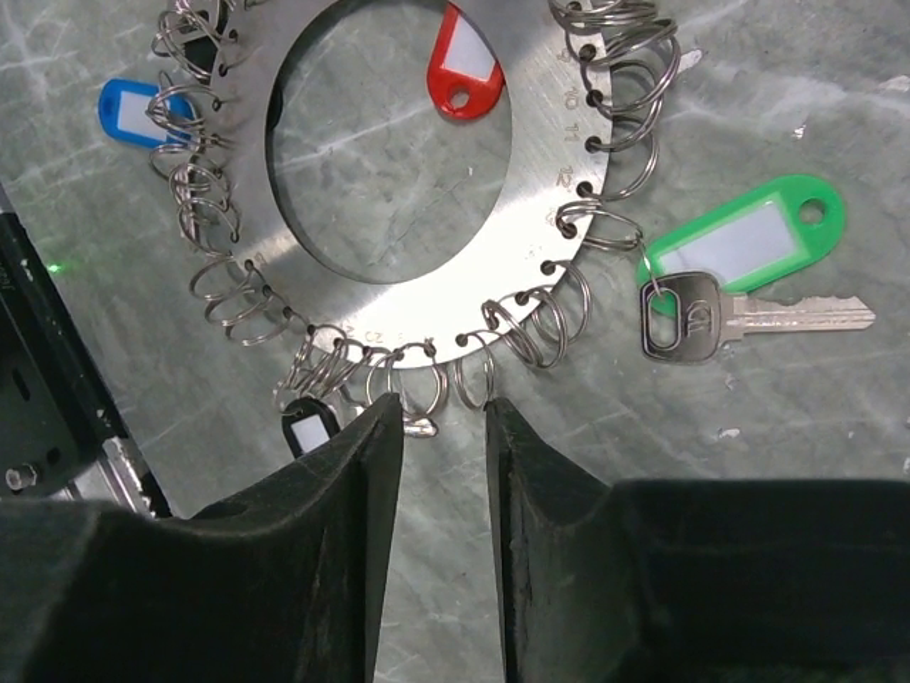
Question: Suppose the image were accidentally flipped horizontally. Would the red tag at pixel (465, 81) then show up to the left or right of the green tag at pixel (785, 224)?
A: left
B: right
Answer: B

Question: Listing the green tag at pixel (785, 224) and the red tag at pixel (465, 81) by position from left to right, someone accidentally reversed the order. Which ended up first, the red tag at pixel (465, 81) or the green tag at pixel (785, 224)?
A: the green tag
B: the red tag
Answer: A

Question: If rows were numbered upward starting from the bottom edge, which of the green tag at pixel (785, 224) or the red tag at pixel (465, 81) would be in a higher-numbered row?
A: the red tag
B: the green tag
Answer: A

